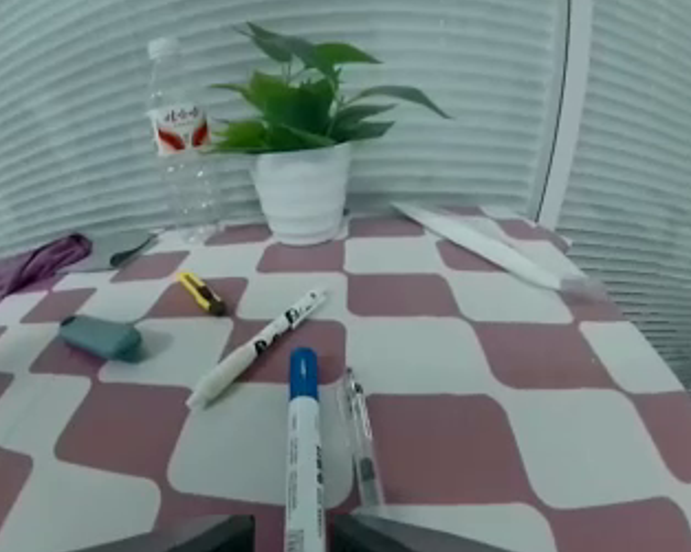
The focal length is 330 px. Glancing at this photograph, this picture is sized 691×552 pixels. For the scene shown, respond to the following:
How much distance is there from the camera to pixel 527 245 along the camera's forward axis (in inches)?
14.04

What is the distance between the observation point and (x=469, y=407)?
0.169 meters

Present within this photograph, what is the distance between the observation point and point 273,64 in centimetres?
39.1

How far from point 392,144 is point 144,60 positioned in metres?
0.345

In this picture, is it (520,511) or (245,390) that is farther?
(245,390)

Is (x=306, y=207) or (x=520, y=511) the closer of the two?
(x=520, y=511)

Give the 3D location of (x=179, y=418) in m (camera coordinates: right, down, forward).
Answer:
(-0.094, 0.079, 0.160)

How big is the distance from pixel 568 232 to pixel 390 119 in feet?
1.091

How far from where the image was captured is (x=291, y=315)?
0.232m

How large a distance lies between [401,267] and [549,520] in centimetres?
23.0

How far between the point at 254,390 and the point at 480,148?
440 mm

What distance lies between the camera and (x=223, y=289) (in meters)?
0.286

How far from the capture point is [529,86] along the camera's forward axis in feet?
1.359

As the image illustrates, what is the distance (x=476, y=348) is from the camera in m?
0.212

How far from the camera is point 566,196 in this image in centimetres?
47.9

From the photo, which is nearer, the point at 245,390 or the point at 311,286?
the point at 245,390

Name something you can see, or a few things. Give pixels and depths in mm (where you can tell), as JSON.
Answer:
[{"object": "grey-blue eraser", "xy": [104, 339], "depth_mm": 198}, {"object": "clear pen", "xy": [357, 434]}, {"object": "potted plant", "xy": [302, 190], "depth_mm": 318}, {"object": "bottle", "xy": [174, 133], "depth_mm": 321}, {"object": "yellow pencil", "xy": [199, 293], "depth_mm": 263}, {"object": "blue cap", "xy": [302, 374], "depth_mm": 173}]

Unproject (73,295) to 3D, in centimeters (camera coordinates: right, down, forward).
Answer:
(-29.6, 0.9, 29.5)
